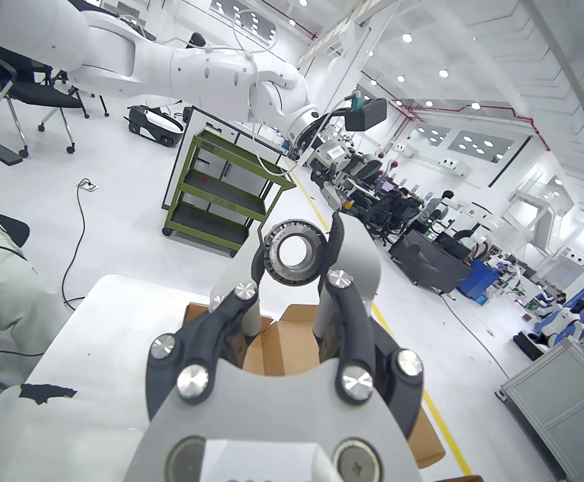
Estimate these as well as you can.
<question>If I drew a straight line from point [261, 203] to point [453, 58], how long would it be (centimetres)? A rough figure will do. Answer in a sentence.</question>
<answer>A string stretched from point [261, 203] to point [453, 58] would measure 487 cm.</answer>
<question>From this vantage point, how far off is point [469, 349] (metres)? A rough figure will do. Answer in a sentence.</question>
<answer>Point [469, 349] is at a depth of 2.28 m.</answer>
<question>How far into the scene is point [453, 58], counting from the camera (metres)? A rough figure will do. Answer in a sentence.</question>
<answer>The distance between the lens and point [453, 58] is 3.66 m.</answer>
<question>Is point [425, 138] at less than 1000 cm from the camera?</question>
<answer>yes</answer>
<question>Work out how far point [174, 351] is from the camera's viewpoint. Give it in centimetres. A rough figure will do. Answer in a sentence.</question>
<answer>The estimated depth of point [174, 351] from the camera is 7 cm.</answer>
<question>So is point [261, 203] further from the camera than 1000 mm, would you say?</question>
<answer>yes</answer>
